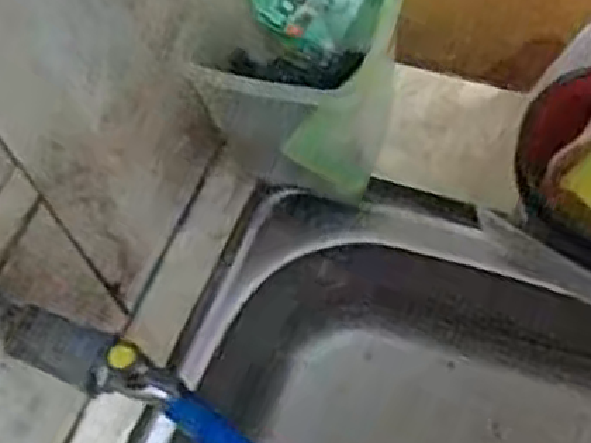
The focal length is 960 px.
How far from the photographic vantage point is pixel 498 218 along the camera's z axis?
2.365ft

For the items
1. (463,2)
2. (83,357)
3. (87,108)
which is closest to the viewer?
(83,357)

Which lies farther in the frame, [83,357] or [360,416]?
[360,416]

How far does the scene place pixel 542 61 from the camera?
0.871 metres

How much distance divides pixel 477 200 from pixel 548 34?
0.649 ft

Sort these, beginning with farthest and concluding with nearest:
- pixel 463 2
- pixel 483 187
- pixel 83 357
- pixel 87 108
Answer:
pixel 463 2 > pixel 483 187 > pixel 87 108 > pixel 83 357

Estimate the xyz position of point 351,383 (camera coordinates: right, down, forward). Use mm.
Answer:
(46, 135, 799)

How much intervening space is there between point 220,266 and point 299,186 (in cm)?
8.9

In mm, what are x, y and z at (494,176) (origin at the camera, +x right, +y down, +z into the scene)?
(153, -35, 734)

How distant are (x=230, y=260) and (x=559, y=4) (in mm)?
354

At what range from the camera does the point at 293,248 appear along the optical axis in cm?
75.8

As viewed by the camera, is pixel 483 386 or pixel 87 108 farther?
pixel 483 386

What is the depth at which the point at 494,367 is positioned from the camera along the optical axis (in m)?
0.777

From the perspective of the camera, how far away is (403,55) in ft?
2.869

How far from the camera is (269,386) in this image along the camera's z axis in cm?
80.4

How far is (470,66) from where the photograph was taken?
2.883ft

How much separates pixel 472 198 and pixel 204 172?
205 millimetres

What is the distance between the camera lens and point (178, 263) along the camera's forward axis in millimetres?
746

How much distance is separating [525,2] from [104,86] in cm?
39.6

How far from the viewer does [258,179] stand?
74.1 cm

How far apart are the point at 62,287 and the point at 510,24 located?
458mm

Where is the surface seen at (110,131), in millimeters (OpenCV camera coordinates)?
(-114, -56, 609)

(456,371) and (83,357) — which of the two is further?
(456,371)
